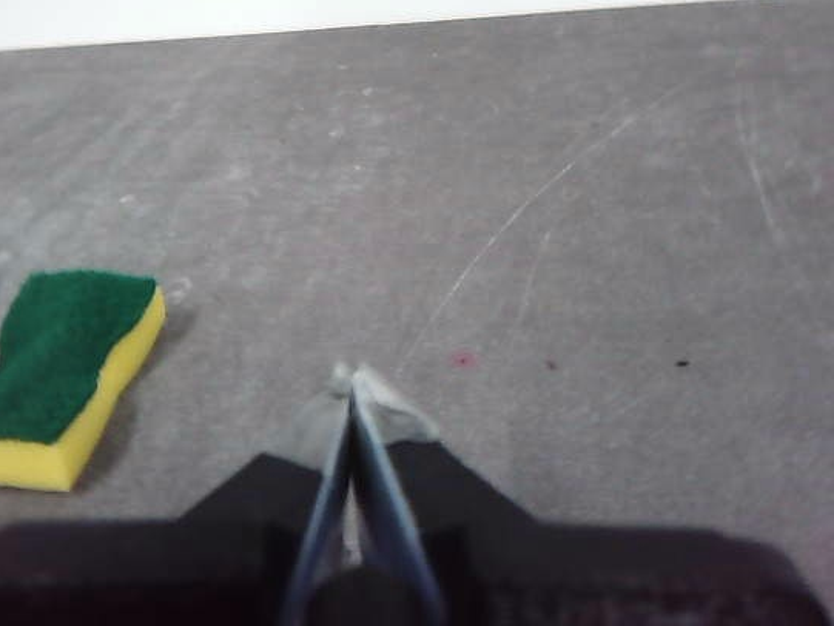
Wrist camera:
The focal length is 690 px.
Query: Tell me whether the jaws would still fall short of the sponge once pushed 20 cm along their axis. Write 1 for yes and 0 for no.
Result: 0
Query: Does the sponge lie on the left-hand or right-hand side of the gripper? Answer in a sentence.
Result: The answer is left.
